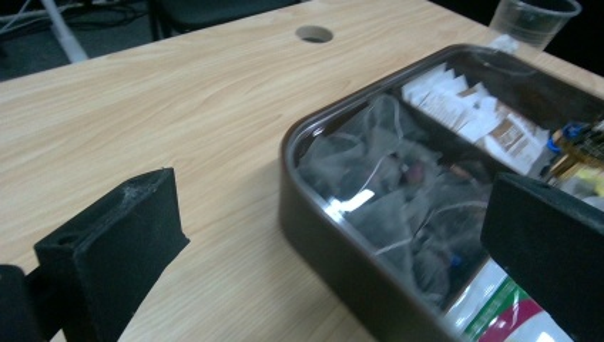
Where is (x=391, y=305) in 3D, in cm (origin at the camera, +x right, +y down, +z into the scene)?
(4.1, 6.2, 14.3)

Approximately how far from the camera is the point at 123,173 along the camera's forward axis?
237mm

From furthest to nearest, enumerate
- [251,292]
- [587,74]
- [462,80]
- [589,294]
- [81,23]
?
[81,23]
[587,74]
[462,80]
[251,292]
[589,294]

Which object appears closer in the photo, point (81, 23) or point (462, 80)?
point (462, 80)

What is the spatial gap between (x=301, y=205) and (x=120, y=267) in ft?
0.36

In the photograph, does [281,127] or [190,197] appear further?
[281,127]

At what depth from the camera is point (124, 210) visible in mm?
66

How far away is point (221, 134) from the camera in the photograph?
0.27 m

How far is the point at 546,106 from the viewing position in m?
0.27

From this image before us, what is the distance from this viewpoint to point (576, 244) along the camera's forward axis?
65 millimetres

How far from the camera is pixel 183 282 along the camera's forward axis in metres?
0.19

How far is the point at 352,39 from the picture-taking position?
0.41 meters

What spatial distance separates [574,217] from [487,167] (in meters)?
0.15

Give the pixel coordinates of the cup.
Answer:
(534,19)

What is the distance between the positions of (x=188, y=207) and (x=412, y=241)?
0.15 meters

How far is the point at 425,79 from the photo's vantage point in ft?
0.91

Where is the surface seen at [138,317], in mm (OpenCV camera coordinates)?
(-92, 82, 173)

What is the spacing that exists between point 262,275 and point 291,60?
0.26 meters
